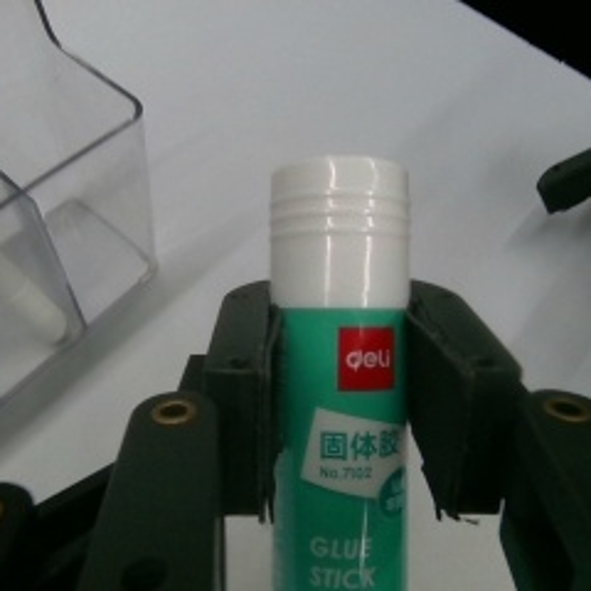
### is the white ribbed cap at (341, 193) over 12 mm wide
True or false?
True

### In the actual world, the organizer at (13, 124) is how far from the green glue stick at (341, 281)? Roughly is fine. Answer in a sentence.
The distance of the organizer at (13, 124) from the green glue stick at (341, 281) is about 162 mm.

